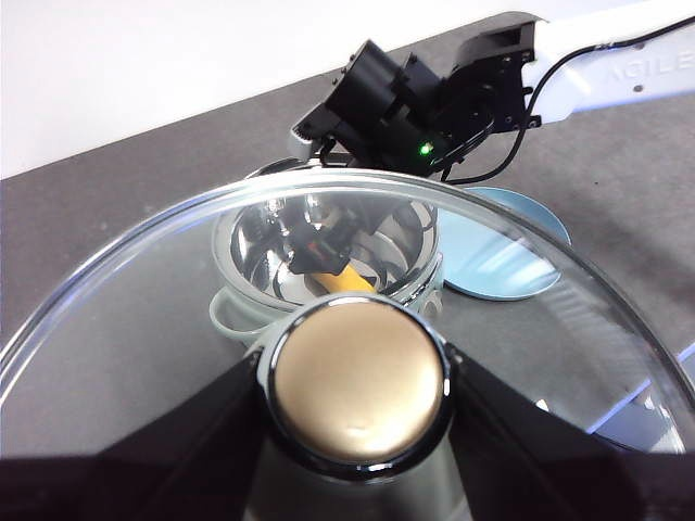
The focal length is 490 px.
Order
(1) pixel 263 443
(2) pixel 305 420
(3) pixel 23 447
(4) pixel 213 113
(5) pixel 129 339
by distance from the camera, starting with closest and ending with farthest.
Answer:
(2) pixel 305 420, (1) pixel 263 443, (3) pixel 23 447, (5) pixel 129 339, (4) pixel 213 113

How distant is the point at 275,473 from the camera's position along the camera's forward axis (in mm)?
108

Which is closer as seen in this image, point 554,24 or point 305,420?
point 305,420

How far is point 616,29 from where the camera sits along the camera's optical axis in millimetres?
349

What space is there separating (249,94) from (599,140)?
0.625 m

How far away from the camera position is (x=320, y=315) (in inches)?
4.22

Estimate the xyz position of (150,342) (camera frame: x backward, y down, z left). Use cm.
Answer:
(-55.5, 9.1, 23.0)

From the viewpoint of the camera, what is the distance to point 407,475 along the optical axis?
4.11 inches

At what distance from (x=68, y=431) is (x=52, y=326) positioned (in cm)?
41.3

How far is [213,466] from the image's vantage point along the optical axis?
0.288ft

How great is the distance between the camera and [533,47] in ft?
1.168

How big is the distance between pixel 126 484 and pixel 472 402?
0.065 meters

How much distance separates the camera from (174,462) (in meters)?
0.076

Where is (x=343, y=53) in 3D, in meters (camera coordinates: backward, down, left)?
(-0.998, -0.419, 0.024)

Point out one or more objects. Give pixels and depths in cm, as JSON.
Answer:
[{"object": "lid", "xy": [163, 325], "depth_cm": 57.2}]

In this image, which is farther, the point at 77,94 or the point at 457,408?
the point at 77,94

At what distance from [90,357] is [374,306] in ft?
1.772

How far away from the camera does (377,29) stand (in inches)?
39.71
